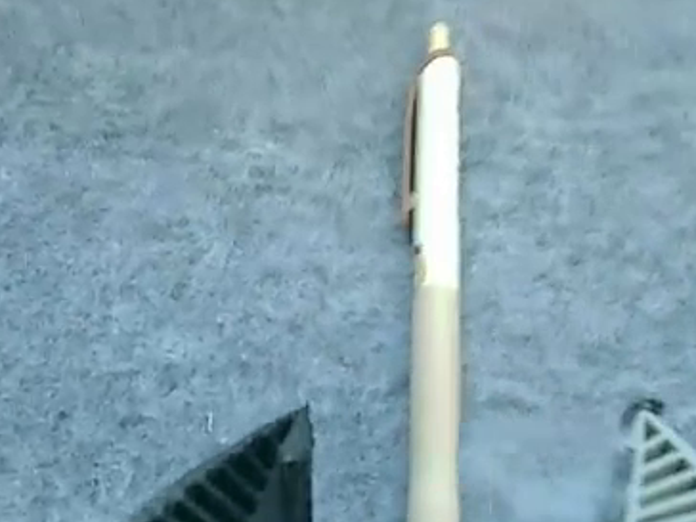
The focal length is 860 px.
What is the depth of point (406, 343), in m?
0.197
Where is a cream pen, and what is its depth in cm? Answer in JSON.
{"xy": [436, 322], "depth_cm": 18.8}
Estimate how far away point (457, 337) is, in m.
0.190
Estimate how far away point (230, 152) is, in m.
0.229
